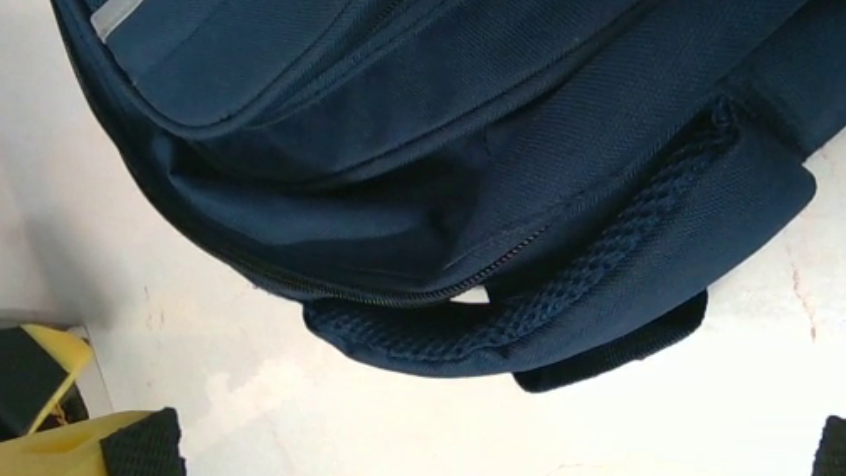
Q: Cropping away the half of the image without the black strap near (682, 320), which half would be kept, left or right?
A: Right.
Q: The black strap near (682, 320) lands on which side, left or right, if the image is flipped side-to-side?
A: Left.
